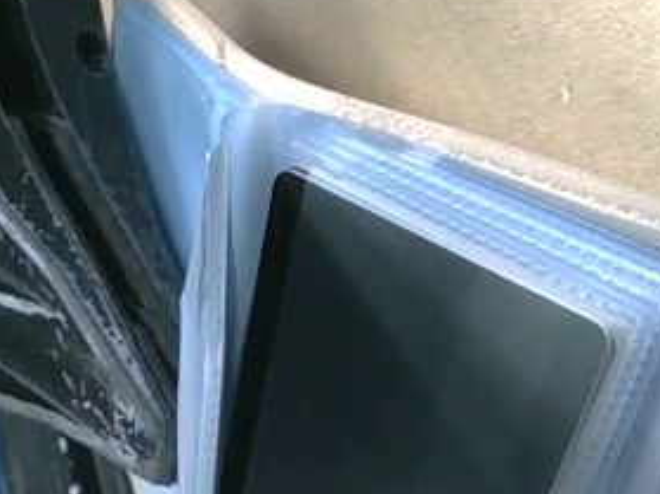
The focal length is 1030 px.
What's the length of the vector from point (x=557, y=386) to point (x=327, y=135), in millimetres? Just the number.
52
Of point (x=171, y=147) and point (x=327, y=135), which is a longer way from the camera?
point (x=171, y=147)
What's the distance to point (x=398, y=388) from the camera position, in millimetres? Just the number.
169
Is point (x=69, y=384) in excess of 300mm from the lens? (Y/N)
N
I'm checking: point (x=557, y=386) further than 200mm from the camera? (Y/N)
N
